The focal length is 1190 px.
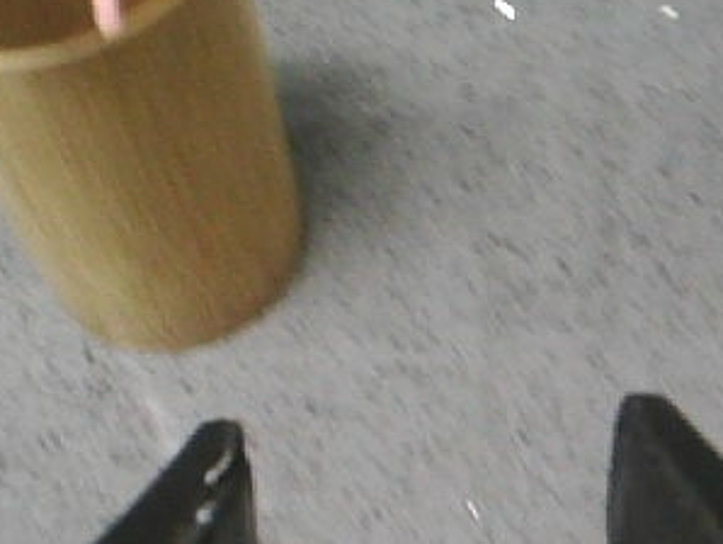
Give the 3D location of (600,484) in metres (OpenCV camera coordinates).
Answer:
(0.065, 0.057, 0.326)

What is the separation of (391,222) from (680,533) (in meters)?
0.289

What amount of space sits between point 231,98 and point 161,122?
21 mm

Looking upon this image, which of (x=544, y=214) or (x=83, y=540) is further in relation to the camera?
(x=544, y=214)

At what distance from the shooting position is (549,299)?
1.170 ft

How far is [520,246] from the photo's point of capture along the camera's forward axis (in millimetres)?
367

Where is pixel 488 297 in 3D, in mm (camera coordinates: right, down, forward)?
(38, 8, 359)

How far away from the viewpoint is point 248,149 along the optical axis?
1.001 feet

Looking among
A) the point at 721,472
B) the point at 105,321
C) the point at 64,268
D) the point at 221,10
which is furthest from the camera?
the point at 105,321

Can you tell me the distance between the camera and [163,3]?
25.4cm

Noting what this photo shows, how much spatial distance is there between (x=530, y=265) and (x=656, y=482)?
0.269 meters

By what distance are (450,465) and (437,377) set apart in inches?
1.04

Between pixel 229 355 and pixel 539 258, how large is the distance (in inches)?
3.85

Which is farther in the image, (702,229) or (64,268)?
(702,229)

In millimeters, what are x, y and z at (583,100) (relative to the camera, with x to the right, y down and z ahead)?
(75, -57, 396)

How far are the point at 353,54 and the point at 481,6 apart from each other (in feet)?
0.166

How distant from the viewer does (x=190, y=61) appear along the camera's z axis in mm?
266

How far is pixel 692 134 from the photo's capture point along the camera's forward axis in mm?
385

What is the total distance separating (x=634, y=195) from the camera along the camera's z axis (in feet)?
1.227

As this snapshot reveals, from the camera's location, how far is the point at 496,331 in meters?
0.353

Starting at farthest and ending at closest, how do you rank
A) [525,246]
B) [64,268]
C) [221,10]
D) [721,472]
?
[525,246] > [64,268] > [221,10] > [721,472]

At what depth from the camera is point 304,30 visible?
423mm

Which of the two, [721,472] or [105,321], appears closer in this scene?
[721,472]
